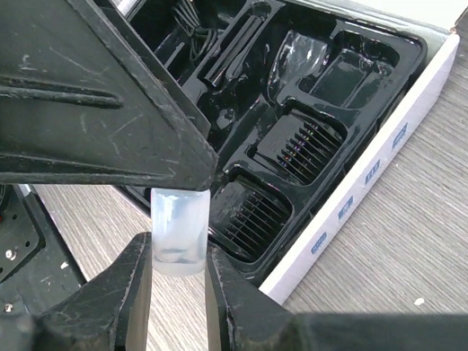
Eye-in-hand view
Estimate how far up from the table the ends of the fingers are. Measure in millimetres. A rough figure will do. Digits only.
156
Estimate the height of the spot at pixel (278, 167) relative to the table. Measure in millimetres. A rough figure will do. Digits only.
49
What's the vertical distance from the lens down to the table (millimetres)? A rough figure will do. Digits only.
289
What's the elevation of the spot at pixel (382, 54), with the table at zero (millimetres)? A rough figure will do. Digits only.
48
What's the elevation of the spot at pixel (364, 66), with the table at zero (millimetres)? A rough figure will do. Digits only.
43
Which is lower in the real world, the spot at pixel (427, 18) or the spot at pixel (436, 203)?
spot at pixel (436, 203)
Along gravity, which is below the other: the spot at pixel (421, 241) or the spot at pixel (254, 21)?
spot at pixel (421, 241)
